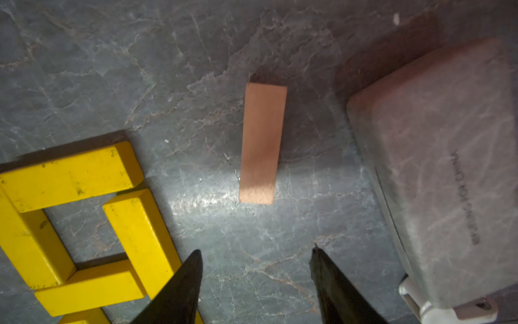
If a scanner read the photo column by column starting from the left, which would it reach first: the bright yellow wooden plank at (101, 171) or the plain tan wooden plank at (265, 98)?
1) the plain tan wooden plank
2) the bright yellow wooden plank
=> 2
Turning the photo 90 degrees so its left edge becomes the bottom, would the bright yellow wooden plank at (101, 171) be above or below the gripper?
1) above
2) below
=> 2
